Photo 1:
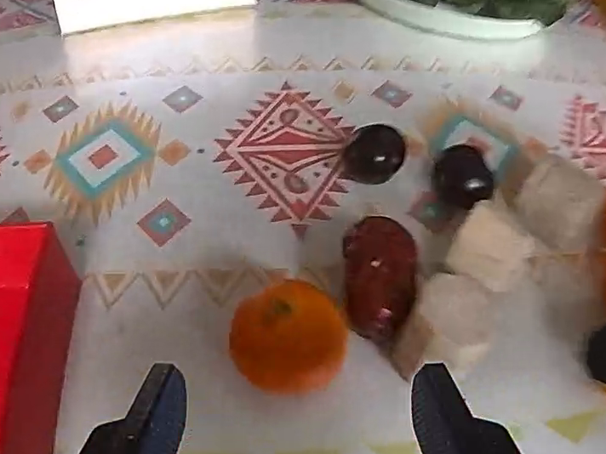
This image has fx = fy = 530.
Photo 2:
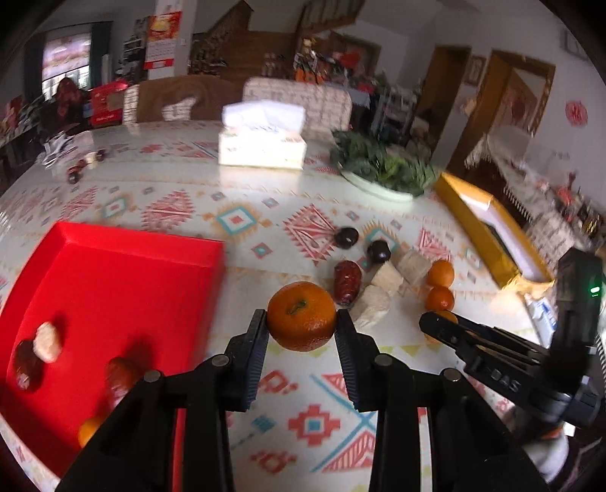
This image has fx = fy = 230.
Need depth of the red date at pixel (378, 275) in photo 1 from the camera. 6.7 inches
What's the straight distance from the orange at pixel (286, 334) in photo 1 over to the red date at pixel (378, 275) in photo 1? 1.5 inches
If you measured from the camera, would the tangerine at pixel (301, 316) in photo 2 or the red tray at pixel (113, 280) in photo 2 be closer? The tangerine
